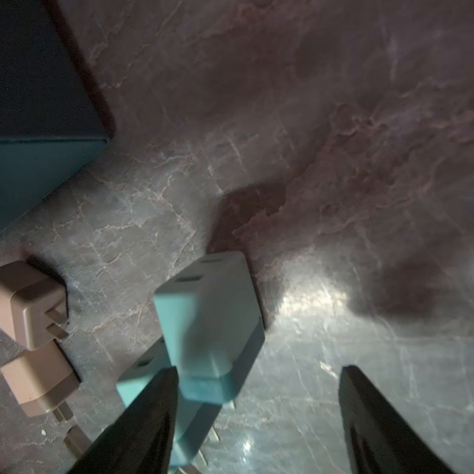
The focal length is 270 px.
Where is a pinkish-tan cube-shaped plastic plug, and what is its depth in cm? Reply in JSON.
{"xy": [26, 300], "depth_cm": 16.7}
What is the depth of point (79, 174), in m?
0.150
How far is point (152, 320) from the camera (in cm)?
16.3
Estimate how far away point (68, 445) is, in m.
0.162
